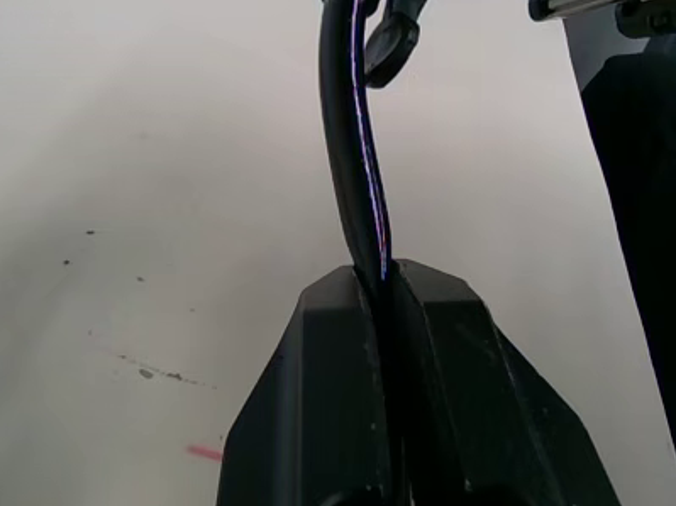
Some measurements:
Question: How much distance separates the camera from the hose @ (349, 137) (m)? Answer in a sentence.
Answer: The hose @ (349, 137) has a depth from the camera of 0.096 m.

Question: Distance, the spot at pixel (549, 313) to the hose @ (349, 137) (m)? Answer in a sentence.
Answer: The segment joining the spot at pixel (549, 313) and the hose @ (349, 137) has a length of 0.166 m.

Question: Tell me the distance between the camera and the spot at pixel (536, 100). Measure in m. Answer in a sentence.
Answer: From where the picture was taken, the spot at pixel (536, 100) is about 0.369 m away.

